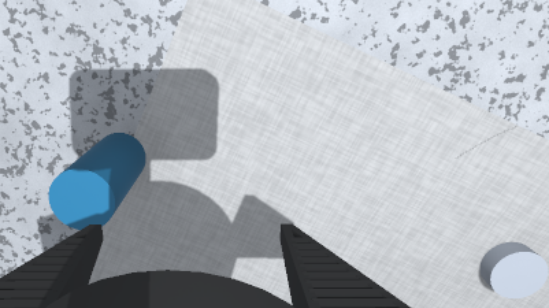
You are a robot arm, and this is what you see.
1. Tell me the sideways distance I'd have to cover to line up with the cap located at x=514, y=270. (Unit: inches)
Looks like 7.4 inches right.
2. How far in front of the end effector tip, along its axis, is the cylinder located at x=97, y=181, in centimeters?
Around 2.2 centimeters to go.
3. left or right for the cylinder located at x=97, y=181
For the cylinder located at x=97, y=181, it's left.
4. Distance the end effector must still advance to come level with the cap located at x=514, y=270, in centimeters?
Close to 5.1 centimeters.
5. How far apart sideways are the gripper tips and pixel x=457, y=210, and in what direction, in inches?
My estimate is 6.1 inches right.
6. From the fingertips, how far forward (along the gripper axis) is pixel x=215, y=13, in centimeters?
That'd be 9.0 centimeters.
